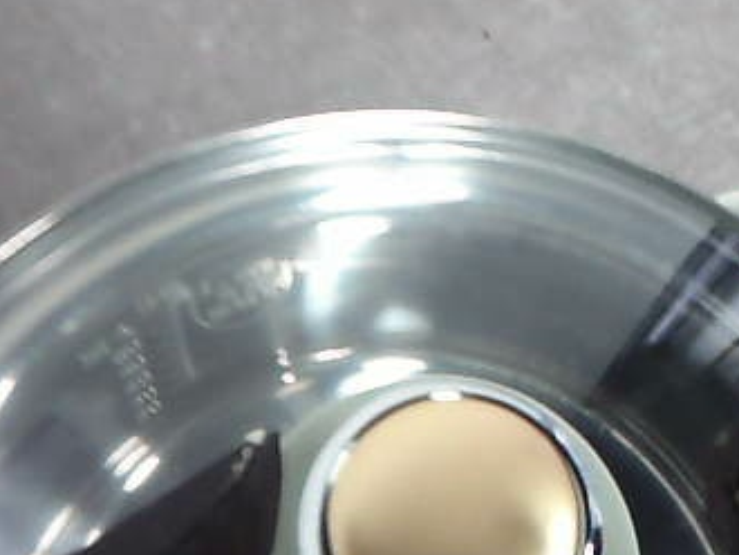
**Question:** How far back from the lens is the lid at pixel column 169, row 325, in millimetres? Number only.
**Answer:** 252

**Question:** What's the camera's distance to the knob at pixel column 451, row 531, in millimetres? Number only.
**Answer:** 151

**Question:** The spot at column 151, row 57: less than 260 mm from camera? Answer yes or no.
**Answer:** No.

